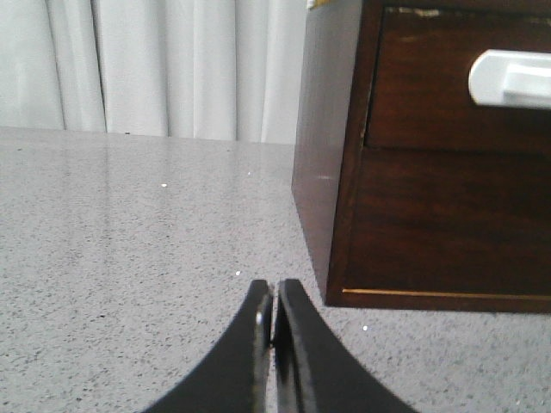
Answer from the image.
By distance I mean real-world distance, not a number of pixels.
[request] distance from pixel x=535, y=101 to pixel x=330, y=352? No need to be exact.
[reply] roughly 9 inches
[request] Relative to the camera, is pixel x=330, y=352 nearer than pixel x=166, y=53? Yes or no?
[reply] yes
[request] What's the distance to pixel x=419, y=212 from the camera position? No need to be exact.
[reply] roughly 11 inches
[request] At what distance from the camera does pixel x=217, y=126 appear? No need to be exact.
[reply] roughly 30 inches
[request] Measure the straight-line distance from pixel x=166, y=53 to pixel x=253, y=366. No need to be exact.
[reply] roughly 29 inches
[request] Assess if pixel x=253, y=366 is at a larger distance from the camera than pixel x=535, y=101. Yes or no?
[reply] no
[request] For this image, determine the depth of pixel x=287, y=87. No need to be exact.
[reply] roughly 29 inches
